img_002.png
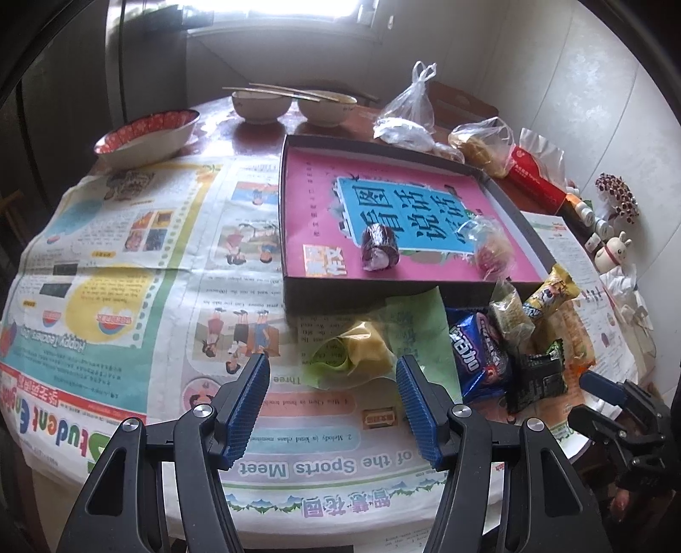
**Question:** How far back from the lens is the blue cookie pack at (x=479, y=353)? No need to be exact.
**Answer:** 14 centimetres.

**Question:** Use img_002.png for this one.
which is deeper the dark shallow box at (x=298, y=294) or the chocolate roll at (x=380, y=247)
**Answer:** The chocolate roll.

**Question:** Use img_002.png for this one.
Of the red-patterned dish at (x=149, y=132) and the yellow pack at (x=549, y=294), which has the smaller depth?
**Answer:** The yellow pack.

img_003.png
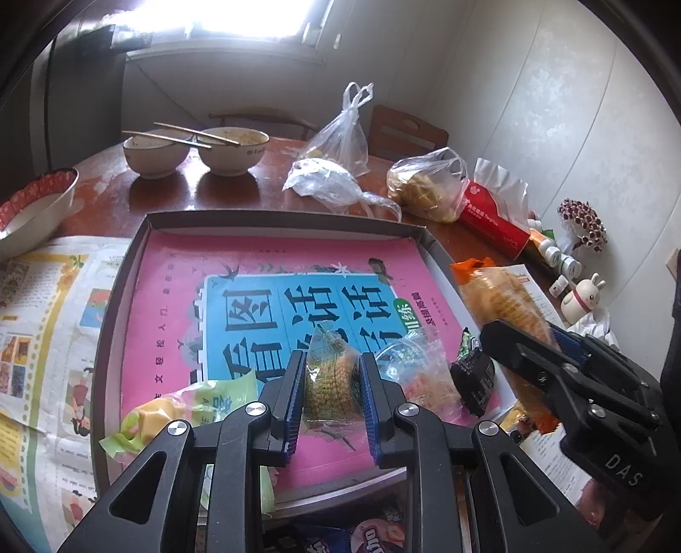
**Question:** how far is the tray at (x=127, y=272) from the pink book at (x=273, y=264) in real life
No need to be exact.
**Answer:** 12 centimetres.

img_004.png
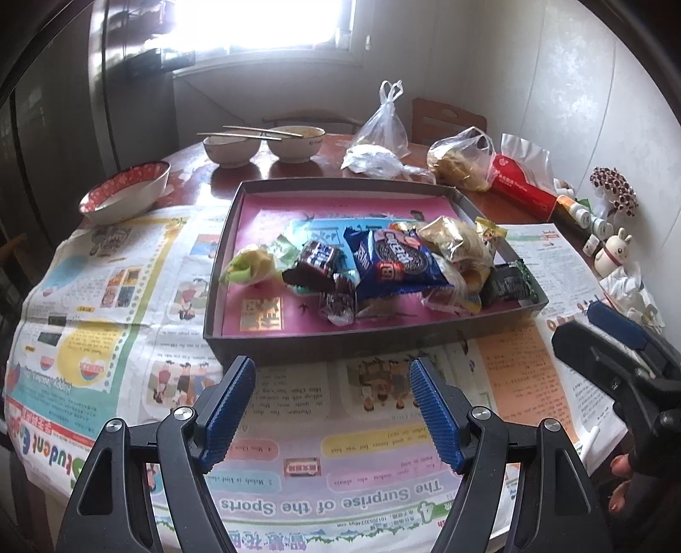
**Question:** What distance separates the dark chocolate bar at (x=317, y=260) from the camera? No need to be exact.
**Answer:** 20 centimetres.

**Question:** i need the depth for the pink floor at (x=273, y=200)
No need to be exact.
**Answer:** 31 centimetres.

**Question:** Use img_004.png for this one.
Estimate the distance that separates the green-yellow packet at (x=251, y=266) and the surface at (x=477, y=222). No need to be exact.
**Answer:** 24 centimetres.

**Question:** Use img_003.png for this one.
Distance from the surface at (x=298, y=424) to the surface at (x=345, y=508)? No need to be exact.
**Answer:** 7 centimetres.

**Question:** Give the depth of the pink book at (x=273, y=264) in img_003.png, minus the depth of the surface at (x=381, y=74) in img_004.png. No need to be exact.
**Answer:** -74 centimetres.

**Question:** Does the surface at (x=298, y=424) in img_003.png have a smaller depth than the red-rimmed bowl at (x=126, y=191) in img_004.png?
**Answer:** Yep.

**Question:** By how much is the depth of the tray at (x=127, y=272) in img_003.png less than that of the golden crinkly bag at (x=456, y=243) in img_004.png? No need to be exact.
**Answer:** 5 centimetres.

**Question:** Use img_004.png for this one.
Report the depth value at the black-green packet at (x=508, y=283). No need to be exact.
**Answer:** 21 centimetres.

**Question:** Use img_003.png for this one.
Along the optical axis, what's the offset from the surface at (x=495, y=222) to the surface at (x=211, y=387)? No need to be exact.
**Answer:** -30 centimetres.

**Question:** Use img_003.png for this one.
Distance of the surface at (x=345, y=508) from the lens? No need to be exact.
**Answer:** 10 centimetres.

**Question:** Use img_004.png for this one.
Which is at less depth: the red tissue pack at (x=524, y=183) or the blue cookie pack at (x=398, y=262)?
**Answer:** The blue cookie pack.

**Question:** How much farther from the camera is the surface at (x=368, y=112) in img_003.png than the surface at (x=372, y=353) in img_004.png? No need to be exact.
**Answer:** 88 centimetres.

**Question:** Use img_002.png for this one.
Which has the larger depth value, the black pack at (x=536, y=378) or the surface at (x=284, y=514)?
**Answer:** The black pack at (x=536, y=378).

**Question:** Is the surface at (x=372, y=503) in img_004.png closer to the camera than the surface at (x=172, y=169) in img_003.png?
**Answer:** Yep.

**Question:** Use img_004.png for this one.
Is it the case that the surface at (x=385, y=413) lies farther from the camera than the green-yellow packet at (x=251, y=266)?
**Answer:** Nope.

